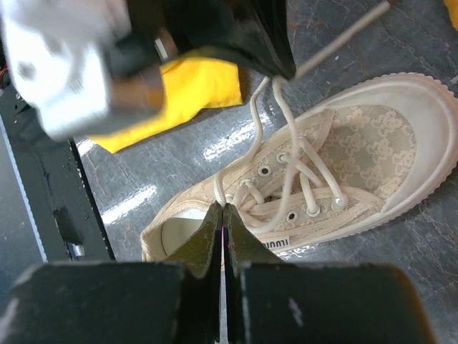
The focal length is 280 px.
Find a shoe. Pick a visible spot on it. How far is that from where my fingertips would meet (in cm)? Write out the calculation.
Where the fingertips would meet: pixel (224, 212), depth ~ 14.9 cm
Shoe: pixel (377, 143), depth ~ 18.1 cm
Forward = object depth - fingertip depth = 18.1 - 14.9 = 3.2 cm
Right of the fingertips ~ 9.9 cm
Down from the fingertips ~ -4.0 cm
Straight-line distance = sqrt(forward**2 + right**2 + down**2) = sqrt(3.2**2 + 9.9**2 + (-4.0)**2) = 11.1 cm
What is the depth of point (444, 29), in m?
0.198
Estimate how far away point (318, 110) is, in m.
0.193
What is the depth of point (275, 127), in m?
0.252
